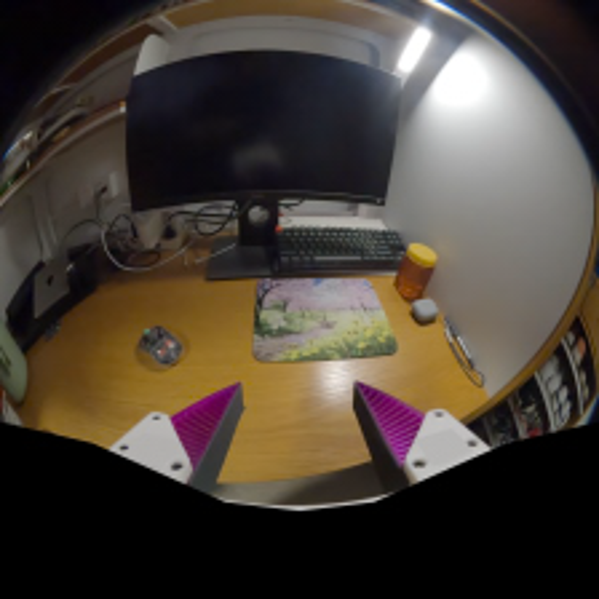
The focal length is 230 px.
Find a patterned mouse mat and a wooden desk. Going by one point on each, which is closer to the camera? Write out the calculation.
Patterned mouse mat: pixel (324, 319), depth ≈ 45.0 cm
Wooden desk: pixel (161, 402), depth ≈ 29.0 cm
Comparison: 29.0 < 45.0
Closer: wooden desk
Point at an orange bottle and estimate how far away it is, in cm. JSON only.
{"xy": [415, 268], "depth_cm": 47.4}
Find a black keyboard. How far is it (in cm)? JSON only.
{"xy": [338, 247], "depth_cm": 55.0}
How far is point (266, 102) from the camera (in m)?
0.298
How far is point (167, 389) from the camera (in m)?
0.309
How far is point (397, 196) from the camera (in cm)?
60.4
